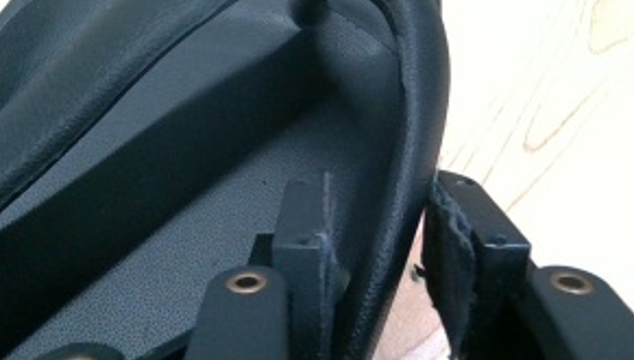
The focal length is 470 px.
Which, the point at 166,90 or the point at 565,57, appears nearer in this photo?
the point at 166,90

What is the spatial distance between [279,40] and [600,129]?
0.123 m

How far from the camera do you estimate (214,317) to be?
0.064 meters

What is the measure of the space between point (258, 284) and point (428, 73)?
1.89 inches

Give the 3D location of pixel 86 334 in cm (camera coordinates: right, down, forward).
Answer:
(-4.9, 3.3, 10.1)

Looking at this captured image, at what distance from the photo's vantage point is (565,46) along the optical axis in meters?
0.185

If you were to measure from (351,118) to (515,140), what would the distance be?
0.214 ft

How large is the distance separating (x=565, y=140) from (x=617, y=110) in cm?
3.1

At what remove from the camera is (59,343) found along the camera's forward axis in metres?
0.100

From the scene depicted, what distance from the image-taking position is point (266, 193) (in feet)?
0.415

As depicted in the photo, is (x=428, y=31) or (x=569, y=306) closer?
(x=569, y=306)

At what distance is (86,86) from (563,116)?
16.1 cm

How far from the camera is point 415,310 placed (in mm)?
136

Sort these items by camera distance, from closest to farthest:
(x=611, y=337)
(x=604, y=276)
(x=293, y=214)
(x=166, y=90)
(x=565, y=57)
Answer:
(x=611, y=337) < (x=293, y=214) < (x=166, y=90) < (x=604, y=276) < (x=565, y=57)

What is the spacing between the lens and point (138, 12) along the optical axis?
0.072 m

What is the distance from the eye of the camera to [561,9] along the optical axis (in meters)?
0.192

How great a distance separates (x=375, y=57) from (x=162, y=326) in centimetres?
9.1

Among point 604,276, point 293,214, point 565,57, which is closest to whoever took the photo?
point 293,214

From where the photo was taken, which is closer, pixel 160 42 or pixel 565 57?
pixel 160 42

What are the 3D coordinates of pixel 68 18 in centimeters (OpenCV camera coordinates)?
(-5.9, -3.8, 11.6)

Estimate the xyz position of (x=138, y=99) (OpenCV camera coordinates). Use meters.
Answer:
(-0.047, -0.021, 0.126)

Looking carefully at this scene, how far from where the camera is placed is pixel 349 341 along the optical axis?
0.252 feet

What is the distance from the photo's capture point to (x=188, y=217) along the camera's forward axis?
11.8 cm
